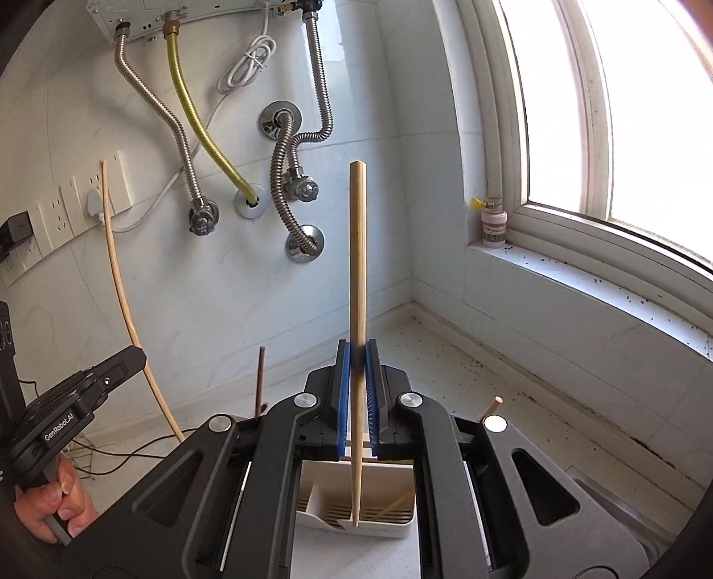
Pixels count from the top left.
Do you think the dark brown chopstick near x=260, y=379 or the spot at pixel x=450, y=280 is closer to the camera?
Answer:
The dark brown chopstick near x=260, y=379.
Check which of the yellow hose near x=201, y=134 and the spot at pixel x=178, y=376 is farther from the camera.
Answer:
The spot at pixel x=178, y=376.
How far does the camera sit from the small bottle near x=493, y=223?
Answer:
Roughly 37.5 cm.
